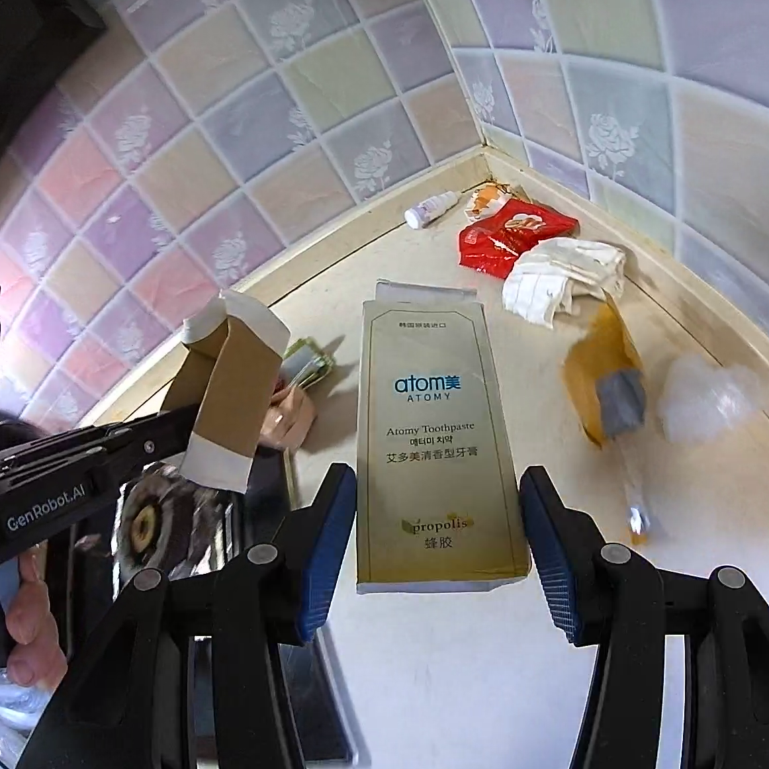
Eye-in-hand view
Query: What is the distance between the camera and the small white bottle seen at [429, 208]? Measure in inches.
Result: 16.7 in
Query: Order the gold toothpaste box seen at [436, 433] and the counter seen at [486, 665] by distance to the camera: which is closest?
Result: The gold toothpaste box
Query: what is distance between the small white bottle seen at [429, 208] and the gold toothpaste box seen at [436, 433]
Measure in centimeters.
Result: 36.3 cm
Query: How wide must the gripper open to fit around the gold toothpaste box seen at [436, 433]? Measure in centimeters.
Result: 4.4 cm
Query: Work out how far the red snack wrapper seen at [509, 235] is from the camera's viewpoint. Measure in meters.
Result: 0.335 m
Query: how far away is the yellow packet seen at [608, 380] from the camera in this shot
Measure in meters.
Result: 0.202 m
